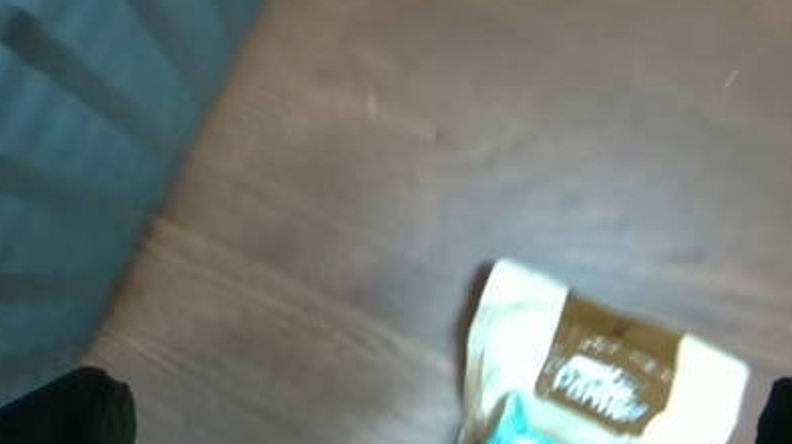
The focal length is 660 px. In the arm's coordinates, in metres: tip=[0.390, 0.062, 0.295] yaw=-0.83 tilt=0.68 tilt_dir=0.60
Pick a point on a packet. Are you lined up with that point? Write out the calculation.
Packet: pixel (604, 394)
Spot straight below the gripper: (377, 341)
Error right in the picture: about 0.120 m
Error up in the picture: about -0.026 m
Picture right, in the arm's axes = (cos(yaw), sin(yaw)) = (cos(-0.83), sin(-0.83)) = (0.675, -0.738)
Picture up, in the arm's axes = (-sin(yaw), cos(yaw)) = (0.738, 0.675)
Move = error right * picture right + error up * picture up = 0.120 * (0.675, -0.738) + (-0.026) * (0.738, 0.675) = (0.062, -0.106) m
New position = tip + move = (0.390, 0.062) + (0.062, -0.106) = (0.452, -0.044) m
Length of the move = sqrt(0.062^2 + (-0.106)^2) = 0.123 m
Lined up (within 0.02 m)? 0.123 >= 0.02, so no
